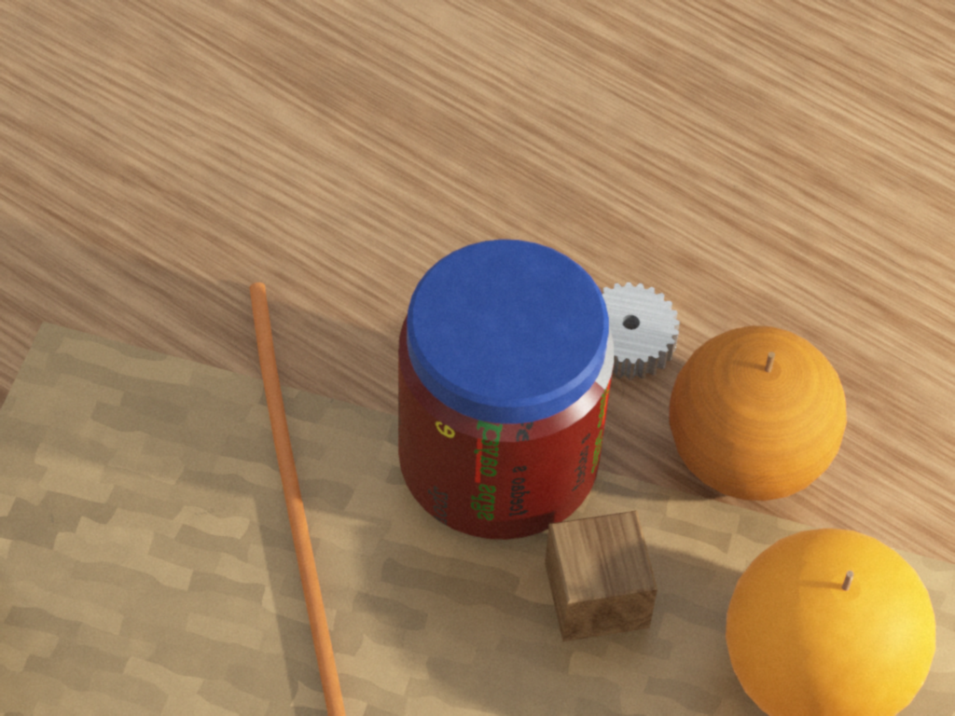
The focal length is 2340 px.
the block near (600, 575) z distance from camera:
83.8 centimetres
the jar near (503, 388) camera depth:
80.4 centimetres
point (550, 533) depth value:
85.0 centimetres
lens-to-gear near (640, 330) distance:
92.1 centimetres
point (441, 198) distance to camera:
96.9 centimetres
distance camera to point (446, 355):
81.0 centimetres
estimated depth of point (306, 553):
87.0 centimetres
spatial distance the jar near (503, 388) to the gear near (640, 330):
13.1 centimetres
